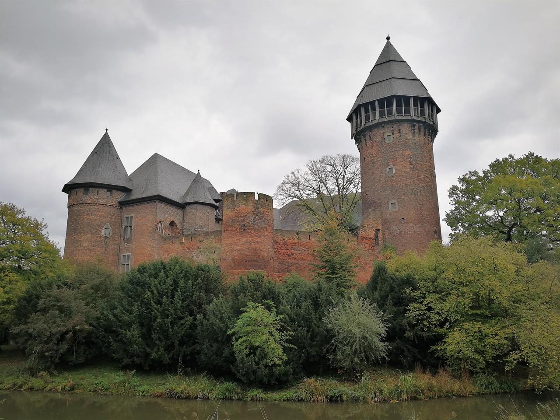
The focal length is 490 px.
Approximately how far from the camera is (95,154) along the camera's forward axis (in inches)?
1198

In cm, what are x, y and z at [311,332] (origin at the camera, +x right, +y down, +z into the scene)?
(110, 429, 1712)

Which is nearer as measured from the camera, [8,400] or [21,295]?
[8,400]

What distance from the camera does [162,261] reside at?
66.6ft

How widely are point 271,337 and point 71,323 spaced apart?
8.02 m

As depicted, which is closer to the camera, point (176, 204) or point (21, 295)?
point (21, 295)

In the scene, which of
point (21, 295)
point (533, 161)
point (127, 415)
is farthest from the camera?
point (533, 161)

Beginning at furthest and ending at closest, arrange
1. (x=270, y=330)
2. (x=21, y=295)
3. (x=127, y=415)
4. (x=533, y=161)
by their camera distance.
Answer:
(x=533, y=161), (x=21, y=295), (x=270, y=330), (x=127, y=415)

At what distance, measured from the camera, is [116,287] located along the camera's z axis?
21.0 meters

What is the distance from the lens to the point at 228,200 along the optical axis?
2375 centimetres

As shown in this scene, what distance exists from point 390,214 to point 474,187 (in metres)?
4.82

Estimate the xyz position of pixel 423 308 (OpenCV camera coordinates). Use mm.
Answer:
(5177, 3553, 17562)

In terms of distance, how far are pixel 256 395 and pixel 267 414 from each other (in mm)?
2102

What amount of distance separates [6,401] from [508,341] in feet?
53.4

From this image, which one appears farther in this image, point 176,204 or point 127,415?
point 176,204

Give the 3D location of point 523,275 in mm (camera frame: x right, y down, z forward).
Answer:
(8488, 2280, 17000)

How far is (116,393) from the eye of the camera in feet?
54.9

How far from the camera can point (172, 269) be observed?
63.7ft

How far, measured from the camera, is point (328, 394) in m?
15.5

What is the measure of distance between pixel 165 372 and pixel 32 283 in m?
7.05

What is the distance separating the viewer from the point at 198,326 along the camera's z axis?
17531 mm

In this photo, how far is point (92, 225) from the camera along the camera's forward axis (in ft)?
93.0

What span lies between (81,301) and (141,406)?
6056 mm
